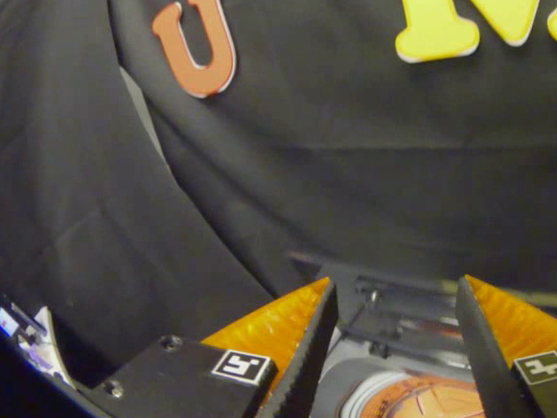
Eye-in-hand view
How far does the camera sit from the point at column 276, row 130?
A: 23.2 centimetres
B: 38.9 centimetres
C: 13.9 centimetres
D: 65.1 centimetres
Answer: D
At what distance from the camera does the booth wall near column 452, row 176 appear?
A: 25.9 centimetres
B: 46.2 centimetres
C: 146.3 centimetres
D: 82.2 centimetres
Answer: B
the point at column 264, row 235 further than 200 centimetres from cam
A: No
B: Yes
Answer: A
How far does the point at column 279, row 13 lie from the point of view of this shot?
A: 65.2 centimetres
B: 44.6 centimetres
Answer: B
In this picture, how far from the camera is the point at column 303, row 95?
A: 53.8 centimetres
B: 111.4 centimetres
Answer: A
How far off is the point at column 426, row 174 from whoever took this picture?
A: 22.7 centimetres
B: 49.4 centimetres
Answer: B
